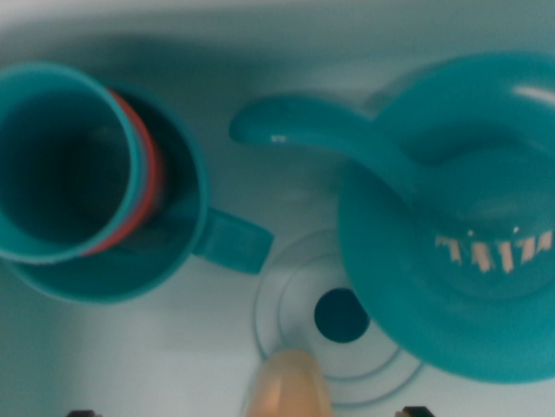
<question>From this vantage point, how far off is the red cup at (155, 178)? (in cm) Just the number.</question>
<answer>13.8</answer>
